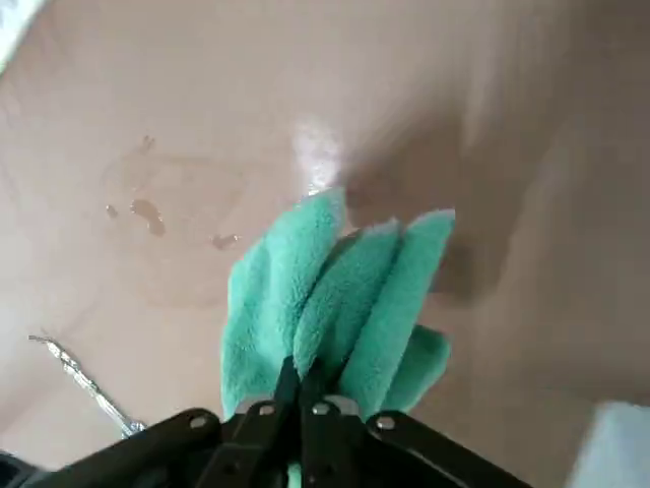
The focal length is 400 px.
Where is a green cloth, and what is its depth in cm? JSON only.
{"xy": [312, 294], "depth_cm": 18.2}
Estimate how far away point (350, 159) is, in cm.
27.1
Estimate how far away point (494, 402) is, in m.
0.33
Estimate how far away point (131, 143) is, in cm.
32.4
